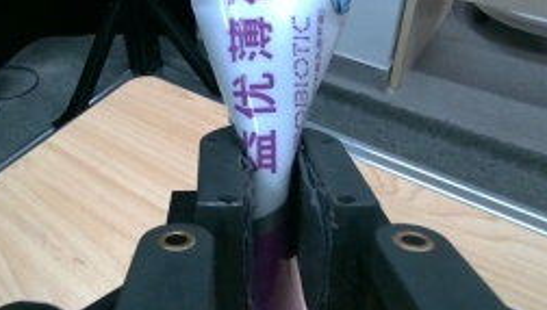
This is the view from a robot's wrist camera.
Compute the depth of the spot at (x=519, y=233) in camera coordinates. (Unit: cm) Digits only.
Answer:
36.9
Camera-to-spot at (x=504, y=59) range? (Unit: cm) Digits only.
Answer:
159.5
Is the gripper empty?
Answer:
No, it's holding a tube
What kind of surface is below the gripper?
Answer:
A light wood-grain tabletop
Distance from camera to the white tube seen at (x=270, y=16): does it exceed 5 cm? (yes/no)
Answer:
yes
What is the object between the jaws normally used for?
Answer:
Holding and squeezing out toothpaste or a similar paste
